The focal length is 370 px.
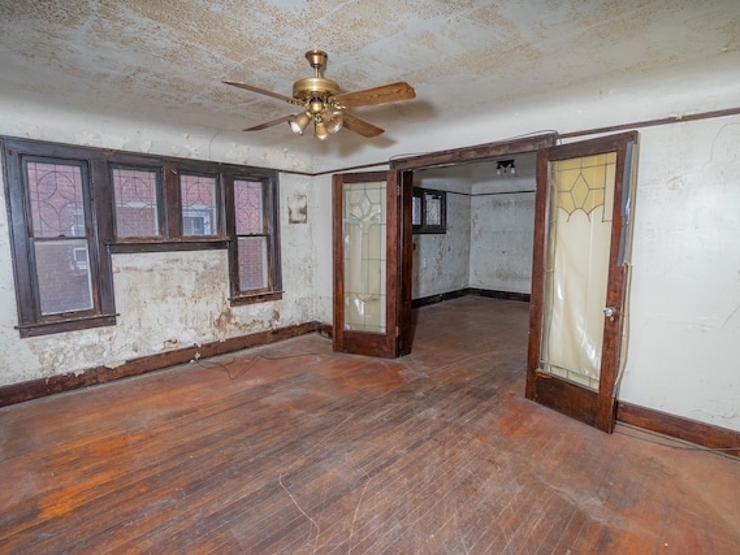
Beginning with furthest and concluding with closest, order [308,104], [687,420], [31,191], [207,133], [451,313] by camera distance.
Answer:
[451,313], [207,133], [31,191], [687,420], [308,104]

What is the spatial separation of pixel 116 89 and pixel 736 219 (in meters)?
4.43

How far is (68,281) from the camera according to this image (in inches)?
137

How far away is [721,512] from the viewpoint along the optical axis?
2.07m

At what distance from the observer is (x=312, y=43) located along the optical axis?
2.08 metres

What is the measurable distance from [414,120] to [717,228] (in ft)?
7.99

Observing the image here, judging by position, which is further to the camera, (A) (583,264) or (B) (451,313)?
(B) (451,313)

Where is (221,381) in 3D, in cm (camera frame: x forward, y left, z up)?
(373, 151, -106)

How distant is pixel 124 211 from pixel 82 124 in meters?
0.84

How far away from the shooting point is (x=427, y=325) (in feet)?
19.9

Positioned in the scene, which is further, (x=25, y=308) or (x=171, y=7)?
(x=25, y=308)

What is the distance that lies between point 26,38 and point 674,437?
15.9 ft

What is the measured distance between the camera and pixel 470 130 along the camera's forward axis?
370cm

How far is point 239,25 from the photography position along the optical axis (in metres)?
1.89

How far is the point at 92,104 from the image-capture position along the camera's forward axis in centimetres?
302

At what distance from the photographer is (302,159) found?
5.09m

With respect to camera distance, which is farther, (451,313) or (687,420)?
(451,313)

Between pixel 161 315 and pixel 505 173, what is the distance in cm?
609

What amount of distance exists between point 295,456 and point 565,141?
324 cm

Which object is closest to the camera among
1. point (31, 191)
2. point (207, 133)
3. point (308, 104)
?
point (308, 104)

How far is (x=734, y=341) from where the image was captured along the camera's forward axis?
101 inches

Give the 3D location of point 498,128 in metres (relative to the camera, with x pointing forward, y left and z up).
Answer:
(3.51, -1.20, 1.40)

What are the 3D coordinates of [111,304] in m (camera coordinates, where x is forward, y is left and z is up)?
(3.64, 2.59, -0.27)
